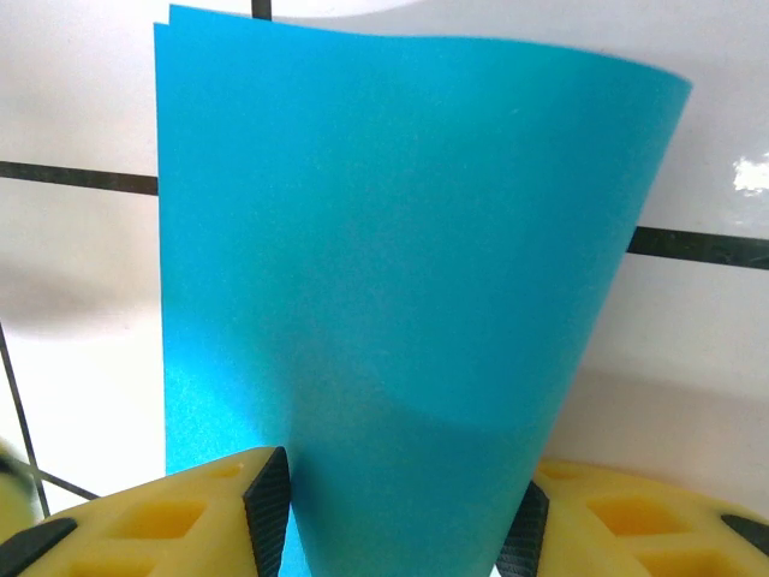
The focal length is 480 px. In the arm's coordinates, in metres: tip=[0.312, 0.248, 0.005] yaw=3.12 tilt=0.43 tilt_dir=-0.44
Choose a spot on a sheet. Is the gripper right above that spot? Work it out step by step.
Sheet: at (397, 265)
Going straight down, the gripper lands at: (394, 468)
Error right in the picture ~ 0.006 m
Error up in the picture ~ 0.044 m
Picture right, in the arm's axes = (cos(yaw), sin(yaw)) = (cos(3.12), sin(3.12)) = (-1.000, 0.022)
Picture up, in the arm's axes = (-sin(yaw), cos(yaw)) = (-0.022, -1.000)
Move = error right * picture right + error up * picture up = 0.006 * (-1.000, 0.022) + 0.044 * (-0.022, -1.000) = (-0.007, -0.044) m
New position = tip + move = (0.312, 0.248) + (-0.007, -0.044) = (0.305, 0.204) m
Length of the move = sqrt((-0.007)**2 + (-0.044)**2) = 0.045 m
Lined up (within 0.02 m)? 0.045 >= 0.02, so no
